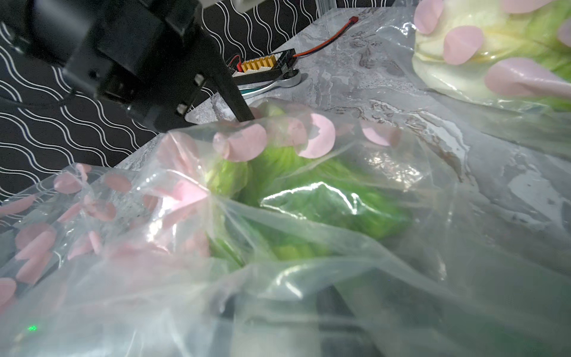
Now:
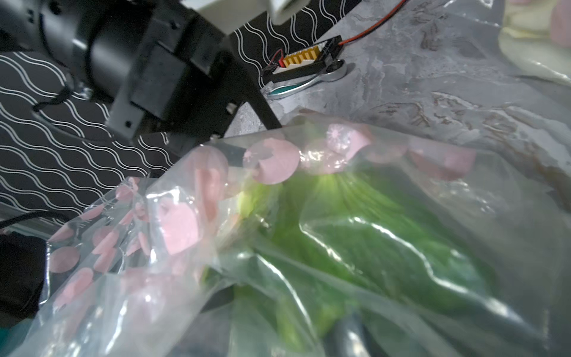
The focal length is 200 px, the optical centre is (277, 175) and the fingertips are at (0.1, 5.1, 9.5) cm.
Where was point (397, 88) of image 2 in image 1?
[343, 95]
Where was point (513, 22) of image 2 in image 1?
[420, 49]
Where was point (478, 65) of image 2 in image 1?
[400, 81]
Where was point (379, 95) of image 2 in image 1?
[329, 101]
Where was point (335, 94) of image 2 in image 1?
[292, 98]
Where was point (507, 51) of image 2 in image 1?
[418, 70]
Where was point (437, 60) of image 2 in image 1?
[371, 75]
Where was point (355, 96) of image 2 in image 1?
[309, 100]
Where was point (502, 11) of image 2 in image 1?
[413, 40]
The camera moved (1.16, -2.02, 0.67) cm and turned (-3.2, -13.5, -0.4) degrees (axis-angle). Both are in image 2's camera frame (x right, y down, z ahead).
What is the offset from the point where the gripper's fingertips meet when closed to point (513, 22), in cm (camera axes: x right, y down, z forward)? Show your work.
Match in image 1: (420, 49)
Lens distortion: small
With the camera's turn undone = (420, 49) rotated by (3.2, 13.5, 0.4) degrees = (519, 0)
Shift in y = 0 - 22 = -22 px
Pixels from centre = 0 - 175 = -175 px
Depth = (focal length * move down - pixels from centre * move ahead) / shift = (200 * (-2.02) - (-175) * 0.67) / (-22) = (-404 - (-117.25)) / (-22) = -286.75 / (-22) = 13.0 cm
Right of the camera: about 15.4 cm
Down from the camera: about -9.2 cm
From the fingertips = (right, down, depth) - fingertips = (15.4, -9.2, 13.0) - (0.1, 5.1, 9.5) = (15.3, -14.3, 3.5) cm
Between the fingers? no
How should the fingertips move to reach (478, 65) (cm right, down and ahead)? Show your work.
Match in image 1: (400, 81)
Lens distortion: small, but non-square pixels can throw off triangulation
Estimated depth: about 18.3 cm
Right of the camera: about 18.5 cm
Down from the camera: about -9.4 cm
From the fingertips = (right, down, depth) - fingertips = (18.5, -9.4, 18.3) - (0.1, 5.1, 9.5) = (18.4, -14.5, 8.8) cm
Between the fingers? no
